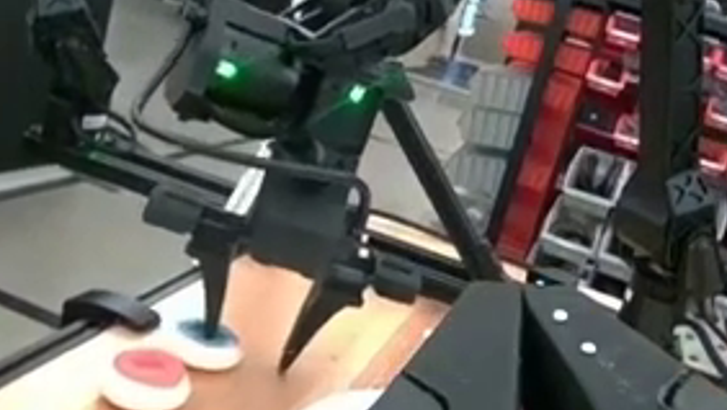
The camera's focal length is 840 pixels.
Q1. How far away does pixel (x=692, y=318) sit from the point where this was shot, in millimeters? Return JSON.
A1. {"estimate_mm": 710}

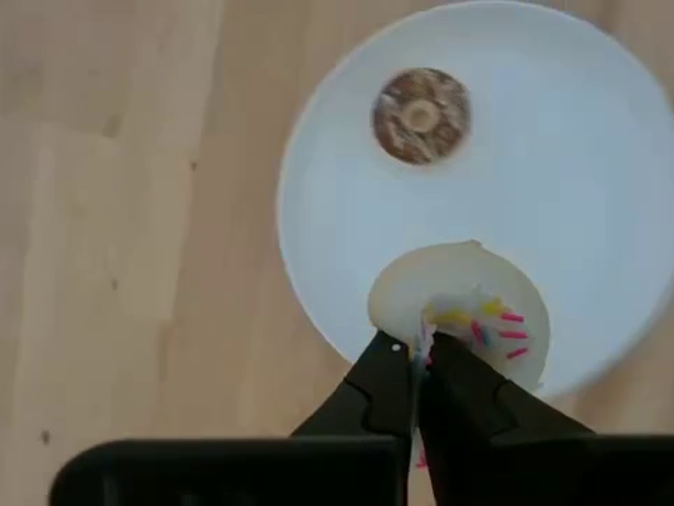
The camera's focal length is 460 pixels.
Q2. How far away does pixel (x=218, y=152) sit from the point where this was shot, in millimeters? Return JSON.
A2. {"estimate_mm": 255}

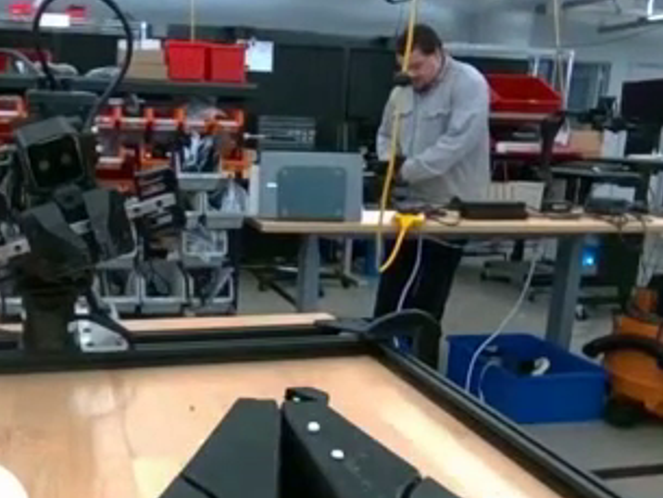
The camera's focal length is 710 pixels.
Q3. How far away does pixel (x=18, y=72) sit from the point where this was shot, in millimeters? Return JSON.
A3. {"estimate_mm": 1985}

